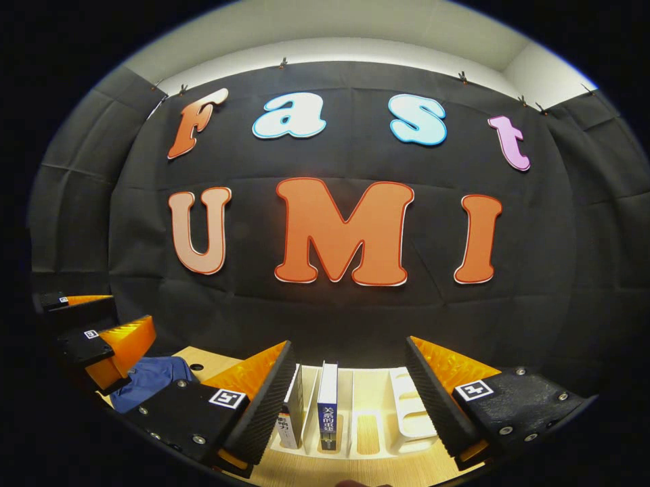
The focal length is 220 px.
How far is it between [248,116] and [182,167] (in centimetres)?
32.6

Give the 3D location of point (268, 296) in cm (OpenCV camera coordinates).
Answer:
(-17.9, 18.7, 64.6)

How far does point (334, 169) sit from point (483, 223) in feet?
1.725

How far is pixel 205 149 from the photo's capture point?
2.084 ft

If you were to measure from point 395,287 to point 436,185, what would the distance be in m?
0.379

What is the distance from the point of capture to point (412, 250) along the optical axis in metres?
0.599

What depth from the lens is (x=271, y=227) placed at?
62.8cm

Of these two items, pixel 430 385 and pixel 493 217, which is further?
pixel 493 217

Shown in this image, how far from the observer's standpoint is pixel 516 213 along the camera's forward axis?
1.842ft

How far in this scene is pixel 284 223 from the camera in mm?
624

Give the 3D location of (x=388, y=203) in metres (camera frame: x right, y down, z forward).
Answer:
(0.179, -0.129, 0.591)

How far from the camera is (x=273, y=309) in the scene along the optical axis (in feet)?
2.130

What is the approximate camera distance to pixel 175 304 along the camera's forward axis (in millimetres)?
697

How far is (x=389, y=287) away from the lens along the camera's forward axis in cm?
61.0

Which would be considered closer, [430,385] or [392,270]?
[430,385]

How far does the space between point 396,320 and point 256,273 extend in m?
0.468

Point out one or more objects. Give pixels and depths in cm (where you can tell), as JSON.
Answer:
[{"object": "pale book", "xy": [292, 416]}, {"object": "bookshelf", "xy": [411, 412]}, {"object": "schoolbag", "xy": [149, 379]}, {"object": "blue book", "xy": [328, 406], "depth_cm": 27.9}, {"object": "worktop", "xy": [203, 357], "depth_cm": 65.1}]
